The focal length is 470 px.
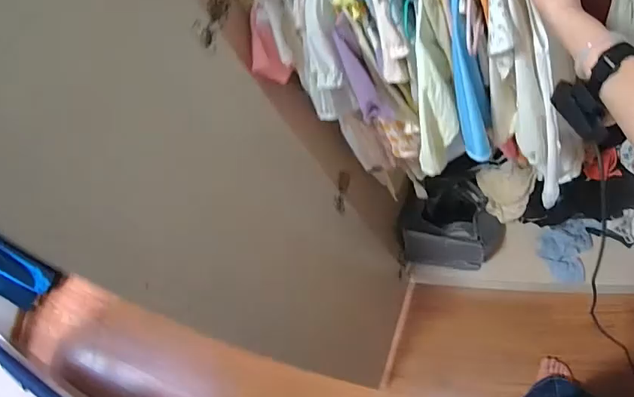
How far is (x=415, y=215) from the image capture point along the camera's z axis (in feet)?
4.514

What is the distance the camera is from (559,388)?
3.539 ft

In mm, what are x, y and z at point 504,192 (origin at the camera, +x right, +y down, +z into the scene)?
(575, -12, 1354)

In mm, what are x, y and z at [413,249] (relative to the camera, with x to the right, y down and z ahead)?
(297, 162, 1423)

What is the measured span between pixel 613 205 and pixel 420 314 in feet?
2.357

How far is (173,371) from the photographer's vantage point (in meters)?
1.920

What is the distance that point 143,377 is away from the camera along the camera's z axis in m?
1.937

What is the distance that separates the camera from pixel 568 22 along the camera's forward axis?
0.399 m

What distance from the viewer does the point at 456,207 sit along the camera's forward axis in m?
1.397

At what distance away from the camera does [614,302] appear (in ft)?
3.796

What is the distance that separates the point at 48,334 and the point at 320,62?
8.060 ft

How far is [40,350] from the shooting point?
219.9cm

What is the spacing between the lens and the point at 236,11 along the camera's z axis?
2.200 ft

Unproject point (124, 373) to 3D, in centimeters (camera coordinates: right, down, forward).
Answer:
(-95.0, 83.7, 198.3)
